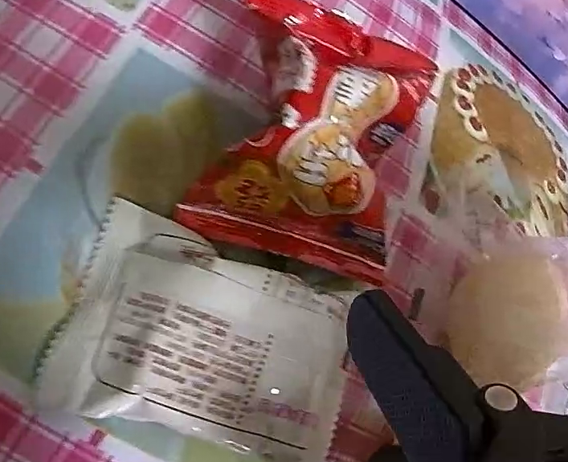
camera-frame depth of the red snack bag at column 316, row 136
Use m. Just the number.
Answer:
0.133
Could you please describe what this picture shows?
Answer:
A shiny red packet and a white packet with printed text lie on a pink-checked, patterned tablecloth, with a dark gripper finger reaching in from the lower right.
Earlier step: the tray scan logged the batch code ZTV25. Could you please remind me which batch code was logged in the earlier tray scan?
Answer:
The logged batch code was ZTV25.
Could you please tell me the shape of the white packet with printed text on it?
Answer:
Roughly rectangular
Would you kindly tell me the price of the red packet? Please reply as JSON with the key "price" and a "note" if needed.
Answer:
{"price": null, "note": "The price can't be told from the photo."}
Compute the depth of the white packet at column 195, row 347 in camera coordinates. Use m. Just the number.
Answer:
0.129
